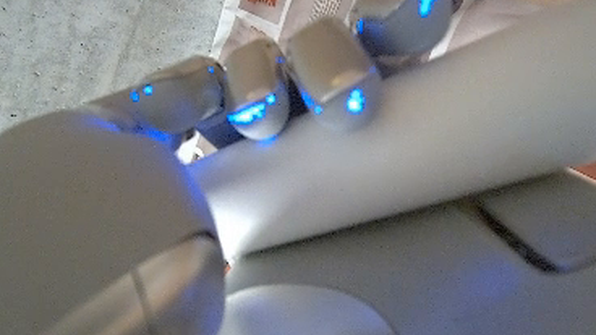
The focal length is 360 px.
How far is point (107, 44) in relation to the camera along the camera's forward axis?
30.92 inches

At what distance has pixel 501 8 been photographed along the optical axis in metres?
0.461

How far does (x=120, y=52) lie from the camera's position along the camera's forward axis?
81.2 cm

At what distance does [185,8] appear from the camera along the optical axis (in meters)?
0.852

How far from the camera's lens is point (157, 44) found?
2.805 ft

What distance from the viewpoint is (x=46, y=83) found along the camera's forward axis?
2.453ft

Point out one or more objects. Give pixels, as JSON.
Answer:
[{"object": "white pipe", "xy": [541, 96]}]

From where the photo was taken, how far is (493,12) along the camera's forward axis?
0.466 meters

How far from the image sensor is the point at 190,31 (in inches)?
35.02
